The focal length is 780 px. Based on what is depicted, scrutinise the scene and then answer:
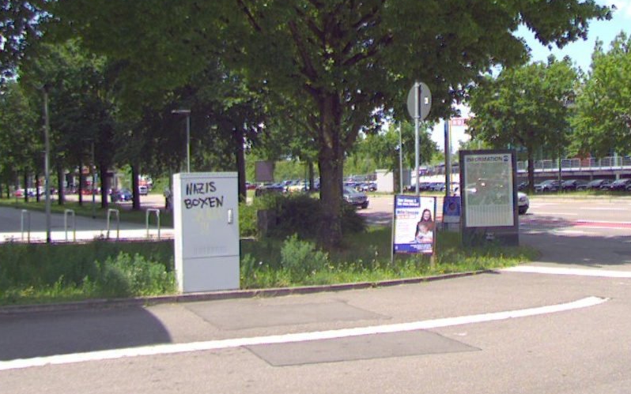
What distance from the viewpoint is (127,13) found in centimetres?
1532

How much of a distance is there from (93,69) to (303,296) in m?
46.5

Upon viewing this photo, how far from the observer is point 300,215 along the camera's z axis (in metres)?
24.2

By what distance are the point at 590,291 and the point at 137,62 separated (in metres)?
10.6

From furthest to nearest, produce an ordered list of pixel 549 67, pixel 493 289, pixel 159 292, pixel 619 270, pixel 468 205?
pixel 549 67
pixel 468 205
pixel 619 270
pixel 493 289
pixel 159 292

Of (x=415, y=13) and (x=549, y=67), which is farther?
(x=549, y=67)

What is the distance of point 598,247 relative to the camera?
19.2m

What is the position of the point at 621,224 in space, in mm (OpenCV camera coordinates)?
(11400, 973, 29426)

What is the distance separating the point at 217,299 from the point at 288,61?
31.9 ft

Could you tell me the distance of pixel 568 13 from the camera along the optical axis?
17.1 metres

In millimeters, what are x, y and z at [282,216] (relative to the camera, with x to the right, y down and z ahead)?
(-1001, 580, 23815)

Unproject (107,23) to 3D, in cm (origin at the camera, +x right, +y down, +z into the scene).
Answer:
(-445, -358, 1666)

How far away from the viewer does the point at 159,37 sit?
48.7ft

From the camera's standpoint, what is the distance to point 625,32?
5831 centimetres

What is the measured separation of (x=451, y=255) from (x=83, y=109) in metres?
40.9

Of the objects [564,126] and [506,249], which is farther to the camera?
[564,126]

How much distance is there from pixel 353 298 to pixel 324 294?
0.43 m

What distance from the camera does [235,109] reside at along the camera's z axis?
3534 cm

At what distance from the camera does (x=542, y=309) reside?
8939 mm

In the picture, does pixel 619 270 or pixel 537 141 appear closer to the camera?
pixel 619 270

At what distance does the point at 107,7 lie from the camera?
15341 millimetres

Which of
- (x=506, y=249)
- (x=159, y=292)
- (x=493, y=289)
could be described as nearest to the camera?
(x=159, y=292)

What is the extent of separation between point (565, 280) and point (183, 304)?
5928 millimetres
